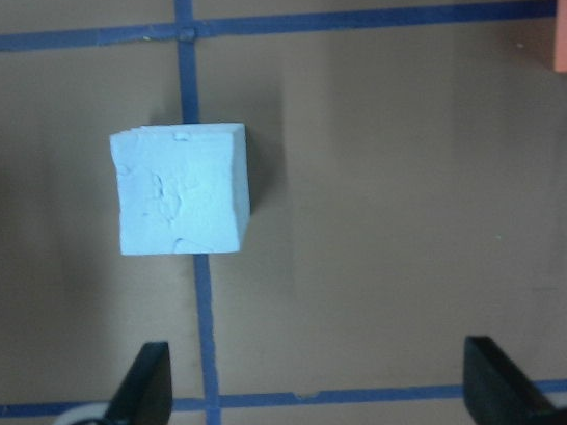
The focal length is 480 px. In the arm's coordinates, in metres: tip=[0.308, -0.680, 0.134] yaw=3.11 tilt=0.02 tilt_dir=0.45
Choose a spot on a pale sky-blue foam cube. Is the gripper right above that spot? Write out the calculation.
Pale sky-blue foam cube: pixel (183, 183)
Going straight down, the gripper lands at: (302, 243)
Error right in the picture ≈ -0.057 m
Error up in the picture ≈ 0.046 m
Picture right, in the arm's axes = (cos(yaw), sin(yaw)) = (cos(3.11), sin(3.11)) = (-1.000, 0.032)
Picture up, in the arm's axes = (-sin(yaw), cos(yaw)) = (-0.032, -1.000)
Move = error right × picture right + error up × picture up = -0.057 × (-1.000, 0.032) + 0.046 × (-0.032, -1.000) = (0.056, -0.048) m
Goal = tip + move = (0.308, -0.680) + (0.056, -0.048) = (0.364, -0.728) m
Distance to move = √(0.056² + (-0.048)²) = 0.074 m
Lined up (within 0.02 m)? 0.074 ≥ 0.02, so no
